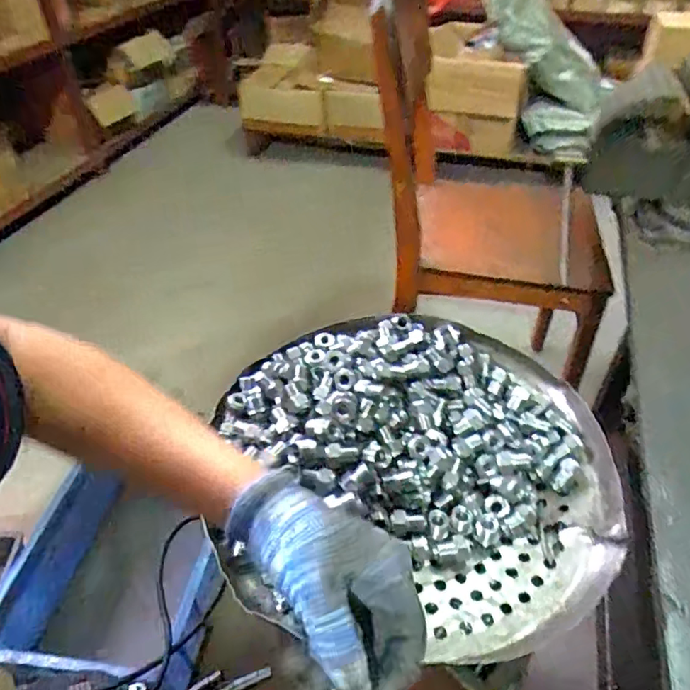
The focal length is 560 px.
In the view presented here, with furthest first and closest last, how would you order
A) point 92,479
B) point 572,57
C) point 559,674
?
point 572,57
point 92,479
point 559,674

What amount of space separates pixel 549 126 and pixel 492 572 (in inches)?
76.31

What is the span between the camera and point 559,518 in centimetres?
51.0

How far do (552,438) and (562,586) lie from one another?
0.476 feet

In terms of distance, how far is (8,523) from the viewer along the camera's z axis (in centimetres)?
110.0

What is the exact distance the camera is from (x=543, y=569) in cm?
48.2

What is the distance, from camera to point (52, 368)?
0.332 metres

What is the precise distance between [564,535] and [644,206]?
0.567 m

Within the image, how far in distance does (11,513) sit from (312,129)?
1.652 meters

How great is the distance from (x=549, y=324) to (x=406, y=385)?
96.9 cm

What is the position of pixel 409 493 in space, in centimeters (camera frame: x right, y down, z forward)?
(5.6, 13.0, 49.2)

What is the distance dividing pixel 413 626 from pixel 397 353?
1.060 feet

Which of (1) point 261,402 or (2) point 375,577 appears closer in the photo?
(2) point 375,577

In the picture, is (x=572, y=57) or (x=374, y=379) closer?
(x=374, y=379)

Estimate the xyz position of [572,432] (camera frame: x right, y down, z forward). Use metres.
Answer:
(0.228, 0.088, 0.562)

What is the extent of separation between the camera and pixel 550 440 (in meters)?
0.558

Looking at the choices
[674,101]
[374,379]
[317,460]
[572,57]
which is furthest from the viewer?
[572,57]

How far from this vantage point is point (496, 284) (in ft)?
3.345

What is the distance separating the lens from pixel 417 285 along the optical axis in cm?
105.6

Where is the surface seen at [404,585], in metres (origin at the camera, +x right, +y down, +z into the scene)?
(0.032, 0.129, 0.301)

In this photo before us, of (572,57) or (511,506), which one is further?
(572,57)

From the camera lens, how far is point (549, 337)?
141.4cm

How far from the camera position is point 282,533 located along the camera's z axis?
29.7cm
